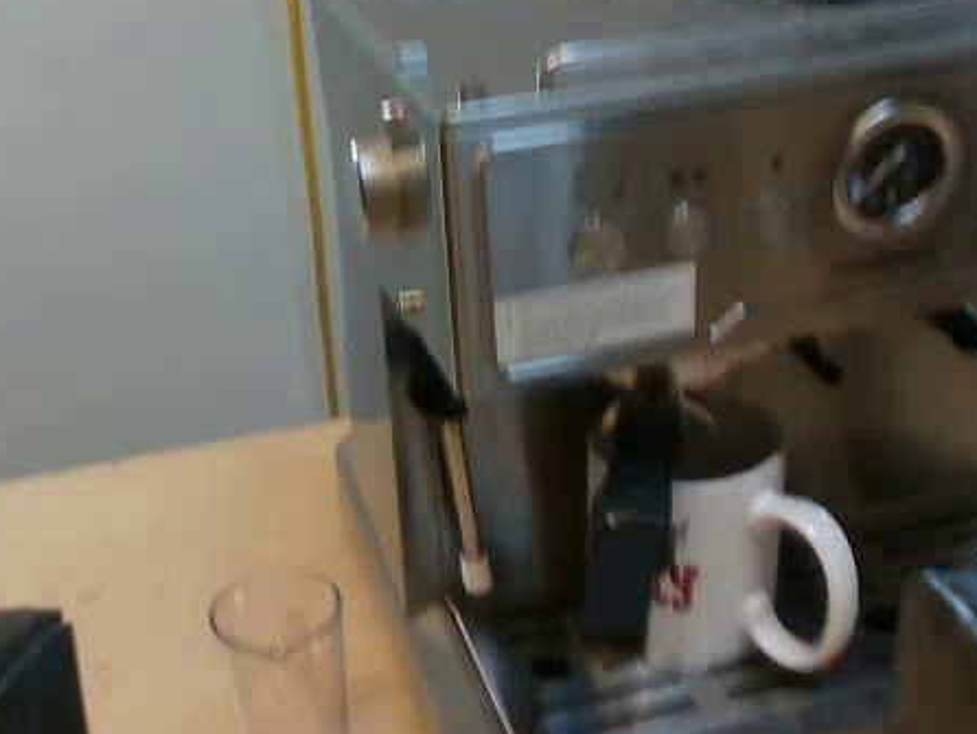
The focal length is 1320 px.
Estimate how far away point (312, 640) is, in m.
0.502
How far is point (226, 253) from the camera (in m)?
1.157
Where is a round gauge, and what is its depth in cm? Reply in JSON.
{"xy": [901, 163], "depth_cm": 43.8}
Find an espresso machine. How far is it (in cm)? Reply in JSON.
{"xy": [774, 145], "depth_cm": 42.0}
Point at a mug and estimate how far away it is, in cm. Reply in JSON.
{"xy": [713, 605], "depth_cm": 53.8}
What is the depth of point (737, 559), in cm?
52.9
